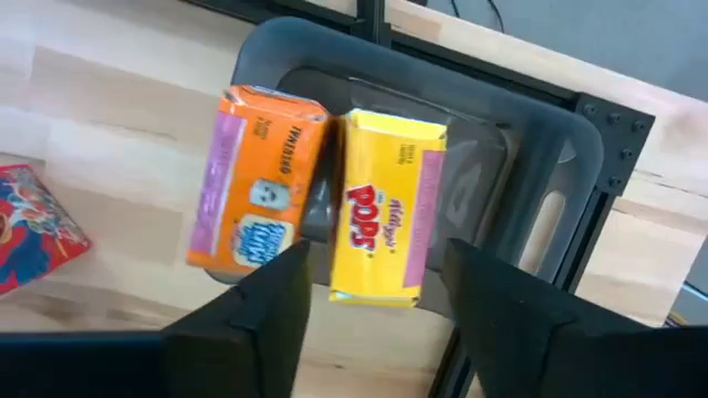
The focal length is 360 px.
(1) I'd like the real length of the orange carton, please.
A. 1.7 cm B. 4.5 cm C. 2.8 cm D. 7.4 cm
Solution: D
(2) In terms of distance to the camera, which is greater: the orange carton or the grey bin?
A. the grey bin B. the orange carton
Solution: A
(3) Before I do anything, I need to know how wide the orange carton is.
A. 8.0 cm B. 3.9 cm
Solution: B
